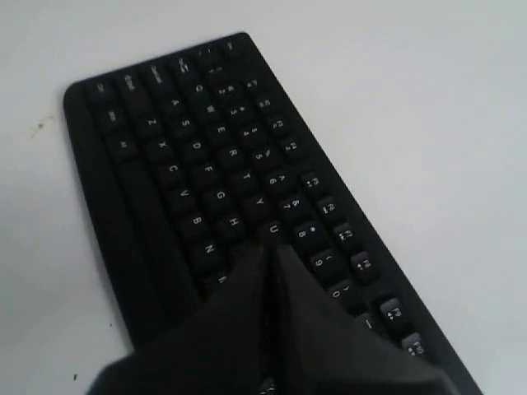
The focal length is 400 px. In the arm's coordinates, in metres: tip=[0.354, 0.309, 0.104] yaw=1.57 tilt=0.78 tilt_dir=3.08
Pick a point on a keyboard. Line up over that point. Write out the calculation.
Keyboard: pixel (165, 155)
Where the gripper would land: (247, 328)
Offset right in the image ≈ -0.054 m
Offset up in the image ≈ 0.099 m
Image right, in the arm's axes = (cos(yaw), sin(yaw)) = (cos(1.57), sin(1.57)) = (0.001, 1.000)
Image up, in the arm's axes = (-sin(yaw), cos(yaw)) = (-1.000, 0.001)
Move = offset right · image right + offset up · image up = -0.054 · (0.001, 1.000) + 0.099 · (-1.000, 0.001) = (-0.099, -0.054) m
Goal = tip + move = (0.354, 0.309) + (-0.099, -0.054) = (0.255, 0.255) m
Length of the move = √((-0.099)² + (-0.054)²) = 0.113 m
Lined up before moving (within 0.02 m)? 0.113 ≥ 0.02, so no
